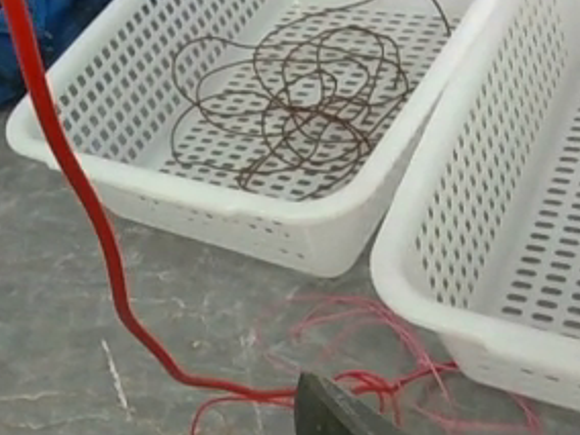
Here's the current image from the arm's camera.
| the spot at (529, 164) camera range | 52 centimeters |
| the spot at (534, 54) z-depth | 53 centimeters |
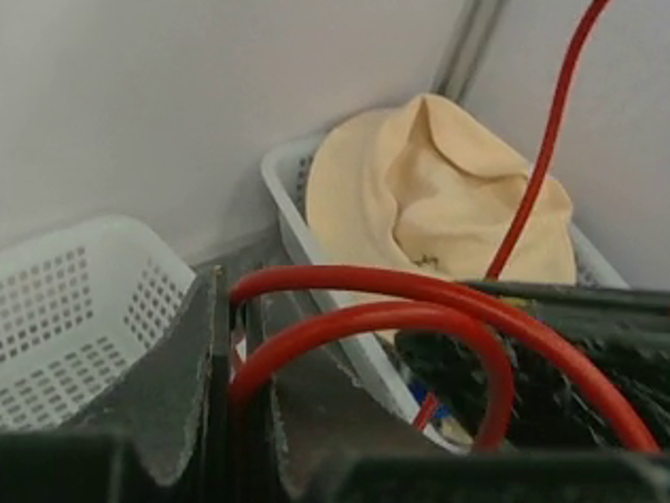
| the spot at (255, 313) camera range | 12 centimeters |
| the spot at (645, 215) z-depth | 76 centimeters |
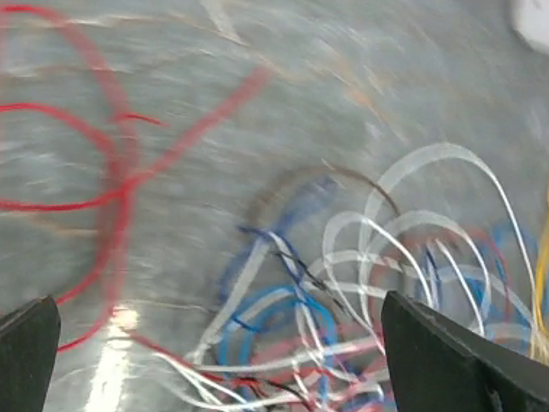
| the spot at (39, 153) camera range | 24 centimeters |
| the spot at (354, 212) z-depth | 33 centimeters |
